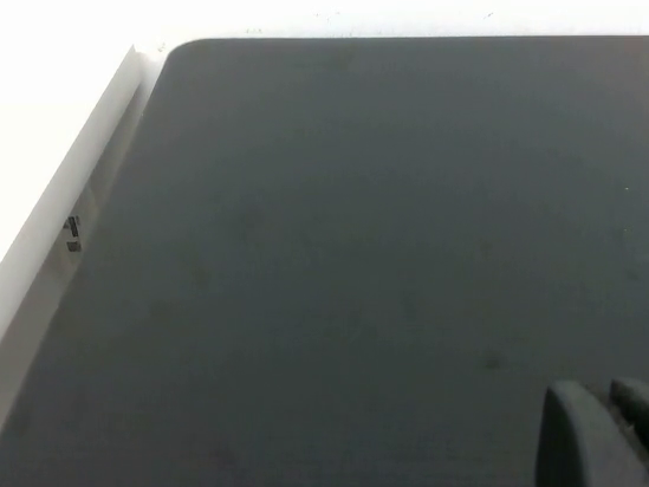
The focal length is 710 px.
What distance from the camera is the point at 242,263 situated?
0.370 metres

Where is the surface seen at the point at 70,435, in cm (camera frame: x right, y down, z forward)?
(-10.4, 7.9, 29.4)

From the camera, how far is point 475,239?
0.378m

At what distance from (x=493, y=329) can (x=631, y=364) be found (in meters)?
0.059

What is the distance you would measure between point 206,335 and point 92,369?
0.171 feet

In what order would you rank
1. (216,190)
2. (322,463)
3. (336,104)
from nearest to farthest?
1. (322,463)
2. (216,190)
3. (336,104)

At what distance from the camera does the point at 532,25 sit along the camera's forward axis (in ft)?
1.900

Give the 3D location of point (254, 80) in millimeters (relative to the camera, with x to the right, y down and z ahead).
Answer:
(-51, -119, 523)

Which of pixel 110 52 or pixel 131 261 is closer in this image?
pixel 131 261

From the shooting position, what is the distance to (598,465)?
83mm

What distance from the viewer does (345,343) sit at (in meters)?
0.326

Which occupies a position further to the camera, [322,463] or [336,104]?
[336,104]

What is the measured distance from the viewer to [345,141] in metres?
0.457

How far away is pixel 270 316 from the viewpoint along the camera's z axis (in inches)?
13.42

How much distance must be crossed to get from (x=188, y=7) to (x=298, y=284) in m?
0.312

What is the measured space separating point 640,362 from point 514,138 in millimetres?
183

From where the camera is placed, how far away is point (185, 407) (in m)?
0.302

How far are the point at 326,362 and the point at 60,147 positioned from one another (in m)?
0.251

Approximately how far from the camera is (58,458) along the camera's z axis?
286mm

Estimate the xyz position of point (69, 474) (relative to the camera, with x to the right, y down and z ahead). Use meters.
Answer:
(-0.100, 0.091, 0.280)

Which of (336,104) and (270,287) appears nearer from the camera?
(270,287)

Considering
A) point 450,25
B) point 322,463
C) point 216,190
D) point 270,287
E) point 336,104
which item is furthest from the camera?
point 450,25

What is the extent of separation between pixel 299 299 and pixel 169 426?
88 millimetres
